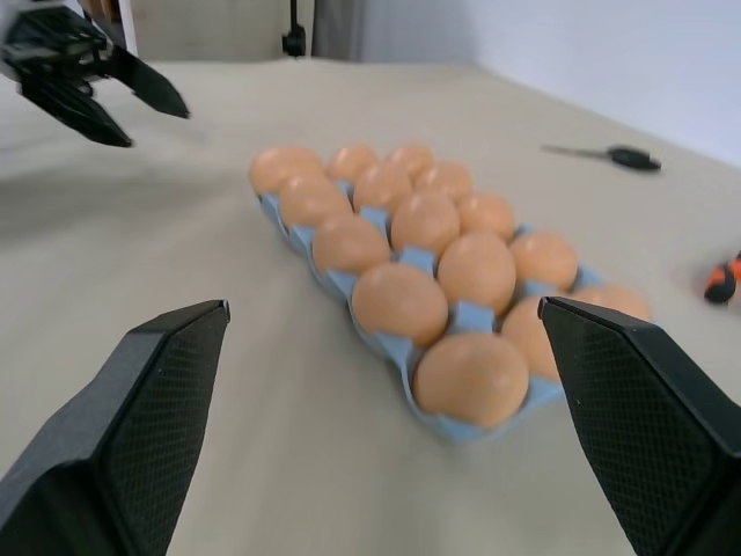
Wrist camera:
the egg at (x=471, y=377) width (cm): 4.4
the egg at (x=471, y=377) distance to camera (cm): 17.8
